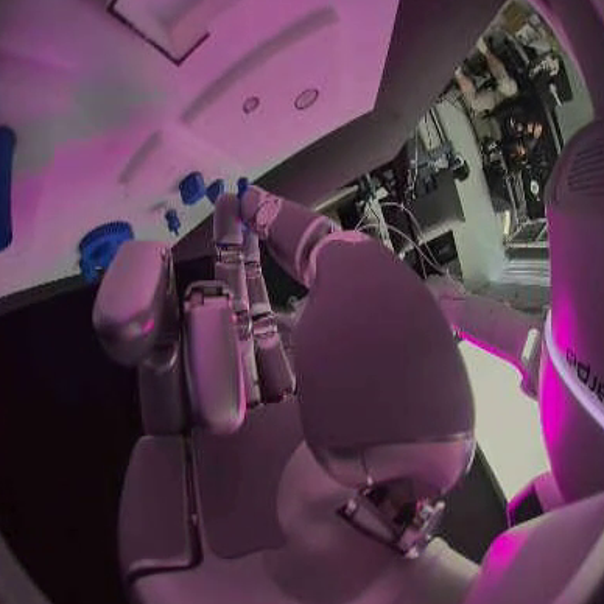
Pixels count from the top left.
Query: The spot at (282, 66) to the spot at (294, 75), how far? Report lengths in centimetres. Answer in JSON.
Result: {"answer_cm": 1.7}
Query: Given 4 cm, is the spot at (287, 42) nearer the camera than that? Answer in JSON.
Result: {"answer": false}
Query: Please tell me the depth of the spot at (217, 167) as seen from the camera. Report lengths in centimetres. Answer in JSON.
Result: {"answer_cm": 17.6}
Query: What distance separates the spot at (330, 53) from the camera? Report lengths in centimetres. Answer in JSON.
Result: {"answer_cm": 10.5}
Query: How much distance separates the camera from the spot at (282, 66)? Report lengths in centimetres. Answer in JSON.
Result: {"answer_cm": 9.8}
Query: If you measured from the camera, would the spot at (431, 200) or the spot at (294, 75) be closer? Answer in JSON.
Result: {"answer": "spot at (294, 75)"}
